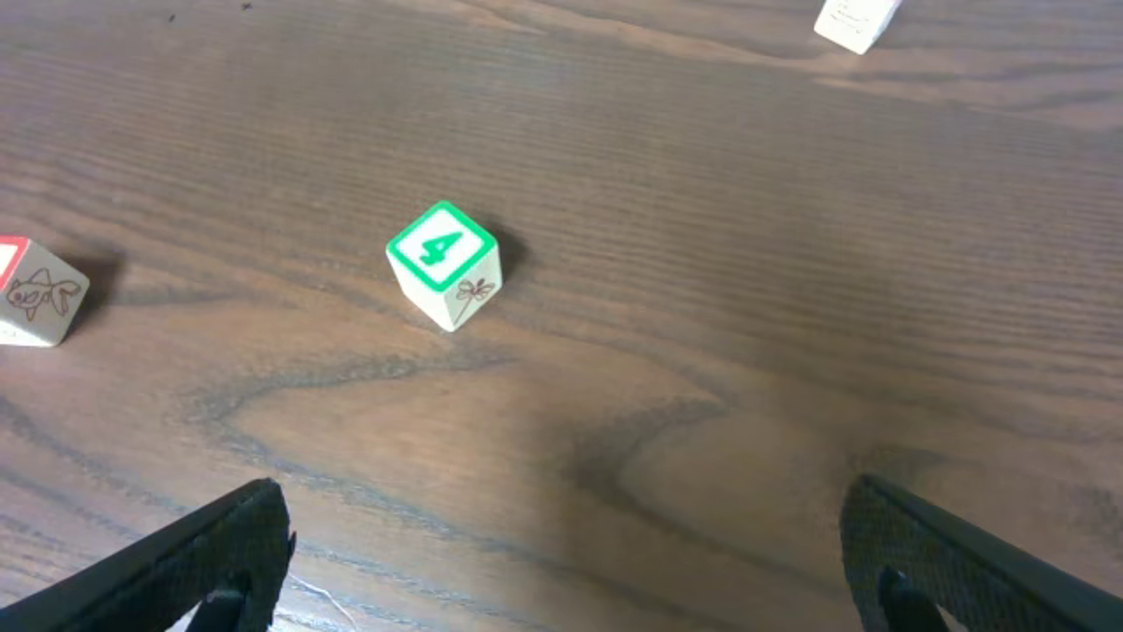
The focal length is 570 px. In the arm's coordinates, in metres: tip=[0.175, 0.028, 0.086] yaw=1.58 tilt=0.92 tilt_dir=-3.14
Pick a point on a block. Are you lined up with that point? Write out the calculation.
Block: at (443, 253)
Where the gripper would land if lowered straight down: (553, 568)
Offset right in the image: about -0.039 m
Offset up in the image: about 0.097 m
Image right, in the arm's axes = (cos(yaw), sin(yaw)) = (cos(1.58), sin(1.58)) = (-0.009, 1.000)
Image up, in the arm's axes = (-sin(yaw), cos(yaw)) = (-1.000, -0.009)
Move = offset right * image right + offset up * image up = -0.039 * (-0.009, 1.000) + 0.097 * (-1.000, -0.009) = (-0.097, -0.040) m
Goal = tip + move = (0.175, 0.028) + (-0.097, -0.040) = (0.078, -0.012) m
Length of the move = sqrt((-0.097)^2 + (-0.040)^2) = 0.105 m
Lined up (within 0.02 m)? 0.105 >= 0.02, so no
